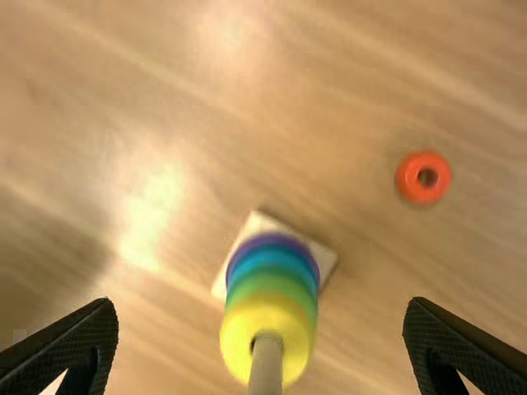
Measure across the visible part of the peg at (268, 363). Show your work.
Physical span ≈ 1.3 cm
Edge pixels: (252, 363), (281, 364)
Span in pixels = √((281 − 252)² + (364 − 363)²) = 29 px
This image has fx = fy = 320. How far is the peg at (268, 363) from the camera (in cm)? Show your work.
Depth = focal length × physical span ÷ span in pixels = 320 × 1.3 ÷ 29 = 14.3 cm
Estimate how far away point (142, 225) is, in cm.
30.1
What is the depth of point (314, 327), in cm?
17.6
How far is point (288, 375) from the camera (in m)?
0.163
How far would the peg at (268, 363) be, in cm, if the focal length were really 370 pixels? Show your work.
Depth = focal length × physical span ÷ span in pixels = 370 × 1.3 ÷ 29 = 16.6 cm
